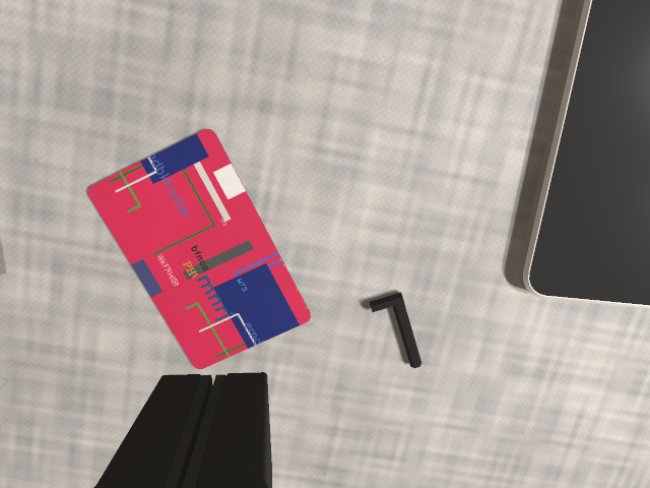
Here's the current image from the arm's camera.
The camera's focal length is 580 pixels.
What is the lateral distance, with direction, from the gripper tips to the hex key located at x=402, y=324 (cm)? Right: 5 centimetres.
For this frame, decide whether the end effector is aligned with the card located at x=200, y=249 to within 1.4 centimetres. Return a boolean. False
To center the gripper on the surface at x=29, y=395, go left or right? Left.
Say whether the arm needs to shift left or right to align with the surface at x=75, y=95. Left.
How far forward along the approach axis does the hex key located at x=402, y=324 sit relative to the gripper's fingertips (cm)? 12 centimetres.
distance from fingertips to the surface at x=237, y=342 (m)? 0.13 metres.
